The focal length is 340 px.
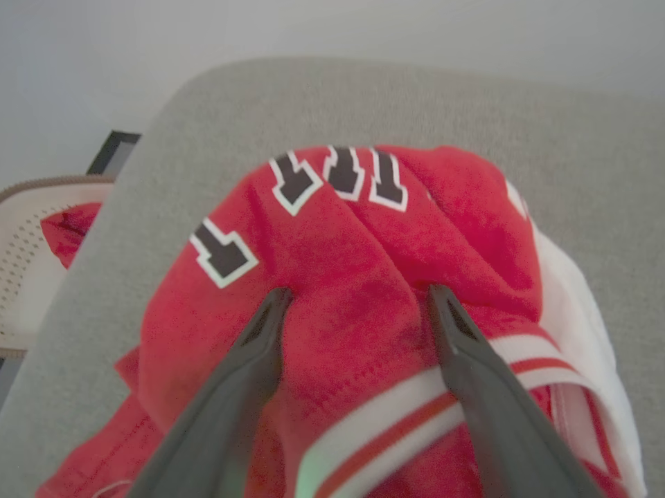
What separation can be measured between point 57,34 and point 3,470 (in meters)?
0.645

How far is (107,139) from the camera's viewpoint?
0.752m

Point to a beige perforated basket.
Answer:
(13, 290)

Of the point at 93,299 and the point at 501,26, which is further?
the point at 501,26

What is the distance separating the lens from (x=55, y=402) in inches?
6.46

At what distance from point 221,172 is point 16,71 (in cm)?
58.0

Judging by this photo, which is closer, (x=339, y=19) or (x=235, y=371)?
(x=235, y=371)

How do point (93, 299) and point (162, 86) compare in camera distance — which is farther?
point (162, 86)

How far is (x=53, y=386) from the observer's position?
16.8cm

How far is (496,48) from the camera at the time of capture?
0.368m

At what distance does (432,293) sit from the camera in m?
0.096

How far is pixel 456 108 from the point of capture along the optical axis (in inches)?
8.38

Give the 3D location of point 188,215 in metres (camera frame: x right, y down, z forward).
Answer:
(-0.079, -0.018, 0.197)

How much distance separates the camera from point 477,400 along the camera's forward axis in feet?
0.222

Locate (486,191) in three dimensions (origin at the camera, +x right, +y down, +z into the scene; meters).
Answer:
(0.056, -0.021, 0.118)

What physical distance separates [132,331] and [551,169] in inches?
9.42

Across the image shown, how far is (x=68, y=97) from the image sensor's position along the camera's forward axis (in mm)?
643

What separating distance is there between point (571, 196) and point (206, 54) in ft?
1.682
